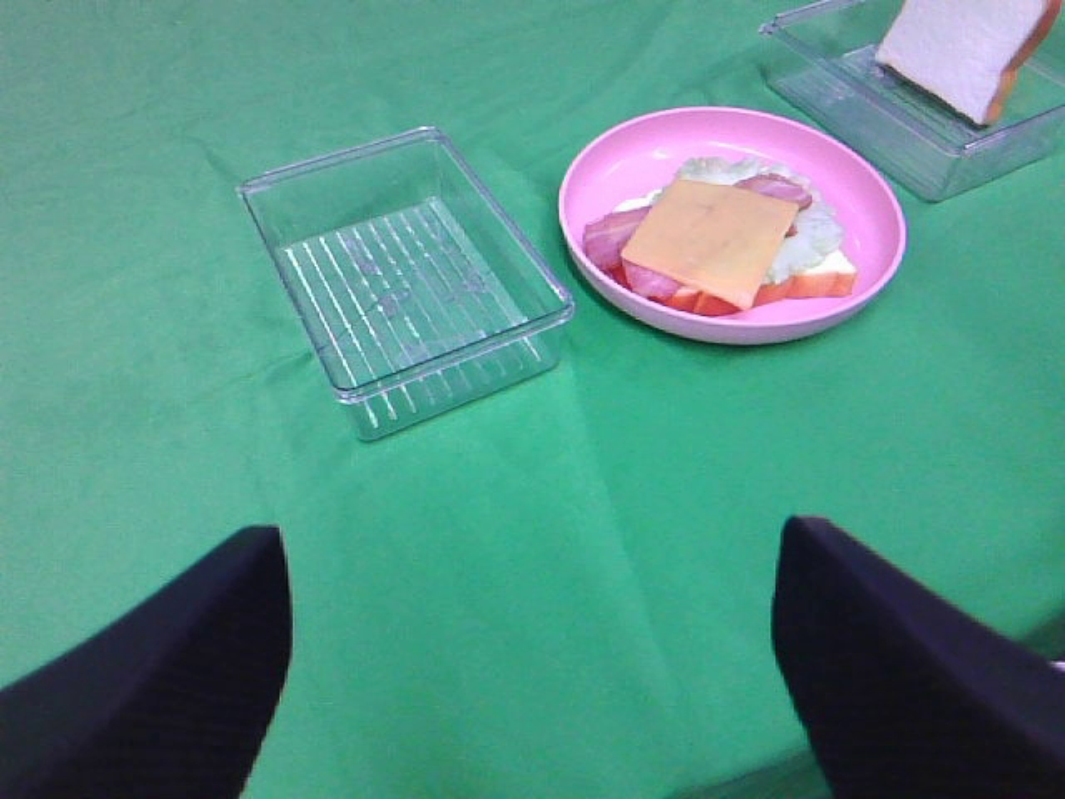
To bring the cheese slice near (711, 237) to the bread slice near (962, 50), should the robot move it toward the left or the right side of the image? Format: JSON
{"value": "right"}
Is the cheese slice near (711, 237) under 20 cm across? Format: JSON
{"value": true}
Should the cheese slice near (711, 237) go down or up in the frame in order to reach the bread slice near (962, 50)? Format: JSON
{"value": "up"}
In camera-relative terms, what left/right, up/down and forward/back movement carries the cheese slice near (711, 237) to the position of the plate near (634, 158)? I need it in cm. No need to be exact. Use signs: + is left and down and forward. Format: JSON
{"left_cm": 4, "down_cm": -7, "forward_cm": 8}
